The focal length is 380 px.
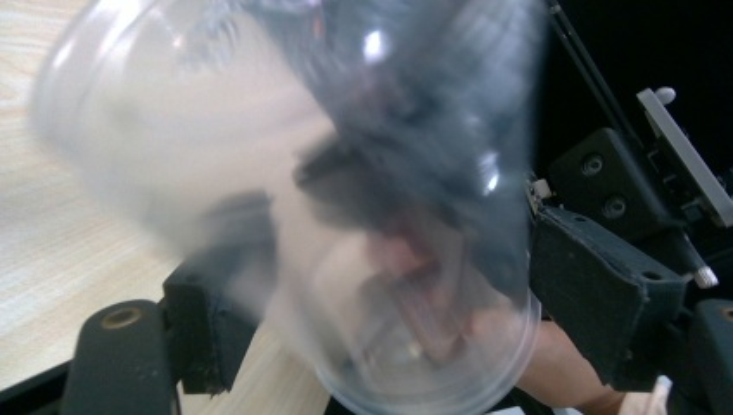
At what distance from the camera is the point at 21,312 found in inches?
5.51

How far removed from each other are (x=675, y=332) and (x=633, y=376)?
1.3 cm

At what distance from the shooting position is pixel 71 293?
15.6 cm

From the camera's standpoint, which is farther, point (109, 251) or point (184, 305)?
point (109, 251)

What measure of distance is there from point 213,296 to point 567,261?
7.5cm

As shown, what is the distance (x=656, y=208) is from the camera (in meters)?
0.127

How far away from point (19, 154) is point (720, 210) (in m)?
0.273

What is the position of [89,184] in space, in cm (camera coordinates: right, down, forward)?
(-13.9, -1.2, 18.6)

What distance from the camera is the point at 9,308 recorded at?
0.138 meters

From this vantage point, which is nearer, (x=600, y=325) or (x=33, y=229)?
(x=600, y=325)

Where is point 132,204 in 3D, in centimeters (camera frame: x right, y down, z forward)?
(-12.4, -0.2, 19.8)

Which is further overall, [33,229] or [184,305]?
[33,229]

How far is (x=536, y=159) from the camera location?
167mm

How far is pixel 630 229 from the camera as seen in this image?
13.3cm

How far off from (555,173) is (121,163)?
215 millimetres

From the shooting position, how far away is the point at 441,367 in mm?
107

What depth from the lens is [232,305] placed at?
7.9 cm

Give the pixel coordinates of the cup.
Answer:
(286,173)
